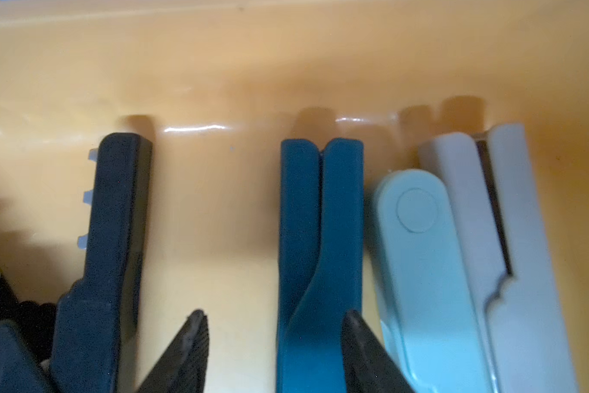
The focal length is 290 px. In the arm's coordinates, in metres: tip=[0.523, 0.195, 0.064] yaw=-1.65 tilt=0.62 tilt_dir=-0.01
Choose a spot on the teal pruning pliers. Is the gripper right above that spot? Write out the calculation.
Teal pruning pliers: pixel (320, 240)
Spot straight below the gripper: (278, 309)
Offset right in the image ~ 0.016 m
Offset up in the image ~ 0.023 m
Image right, in the arm's axes = (cos(yaw), sin(yaw)) = (cos(-1.65), sin(-1.65)) = (-0.079, -0.997)
Image up, in the arm's axes = (-sin(yaw), cos(yaw)) = (0.997, -0.079)
Move = offset right * image right + offset up * image up = 0.016 * (-0.079, -0.997) + 0.023 * (0.997, -0.079) = (0.022, -0.018) m
Target = tip + move = (0.523, 0.195) + (0.022, -0.018) = (0.545, 0.177) m
Length of the move = sqrt(0.022**2 + (-0.018)**2) = 0.028 m
Lined up (within 0.02 m)? 0.028 >= 0.02, so no
